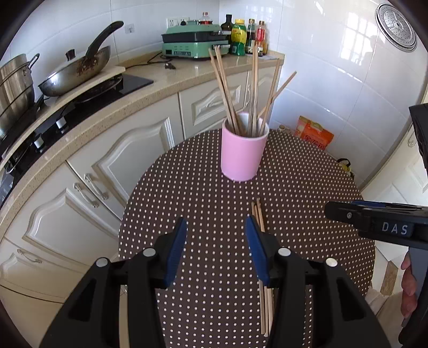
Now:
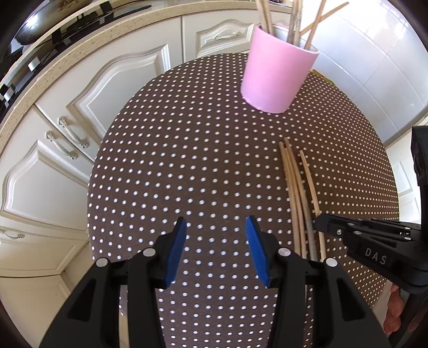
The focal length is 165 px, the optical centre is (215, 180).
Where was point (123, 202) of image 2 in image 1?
[144, 243]
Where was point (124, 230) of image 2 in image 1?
hidden
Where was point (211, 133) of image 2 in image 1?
[199, 200]
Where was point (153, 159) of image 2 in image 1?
[163, 218]
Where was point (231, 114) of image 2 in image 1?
[213, 185]
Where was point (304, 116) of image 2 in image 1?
[269, 178]
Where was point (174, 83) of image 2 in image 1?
[174, 161]
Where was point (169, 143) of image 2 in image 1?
[173, 207]
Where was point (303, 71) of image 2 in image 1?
[258, 151]
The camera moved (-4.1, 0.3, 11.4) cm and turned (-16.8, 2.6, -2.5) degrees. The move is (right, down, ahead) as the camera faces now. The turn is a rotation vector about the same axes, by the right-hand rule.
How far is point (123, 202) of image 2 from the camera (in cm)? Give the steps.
In image 1: (144, 243)
Lens distortion: too large to triangulate
Estimated depth ≈ 16.4 cm
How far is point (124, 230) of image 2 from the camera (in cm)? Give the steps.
In image 1: hidden, so can't triangulate
Estimated depth ≈ 15.4 cm
